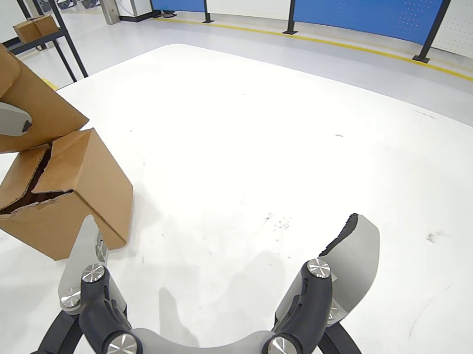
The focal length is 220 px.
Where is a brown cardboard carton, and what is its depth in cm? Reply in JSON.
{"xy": [48, 190], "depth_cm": 15.6}
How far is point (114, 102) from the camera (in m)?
0.42
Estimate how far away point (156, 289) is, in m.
0.19
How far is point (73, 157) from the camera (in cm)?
17.4
